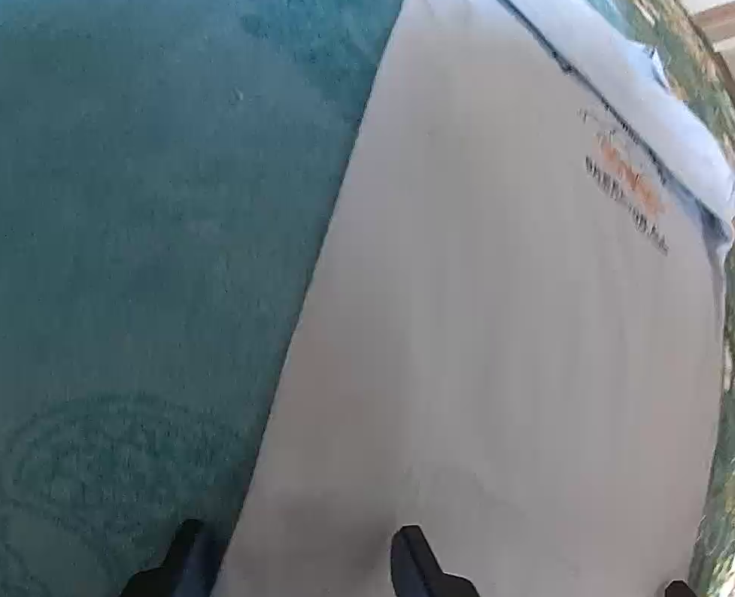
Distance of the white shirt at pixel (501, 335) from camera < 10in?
Yes
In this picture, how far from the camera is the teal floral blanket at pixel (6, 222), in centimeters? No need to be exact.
The teal floral blanket at pixel (6, 222) sits about 10cm away.
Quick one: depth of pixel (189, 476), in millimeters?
Maybe 108mm.
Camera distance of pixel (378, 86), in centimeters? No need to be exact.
The camera is 17cm from pixel (378, 86).
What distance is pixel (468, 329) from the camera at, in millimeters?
Approximately 157mm.
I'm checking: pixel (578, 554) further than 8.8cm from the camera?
Yes
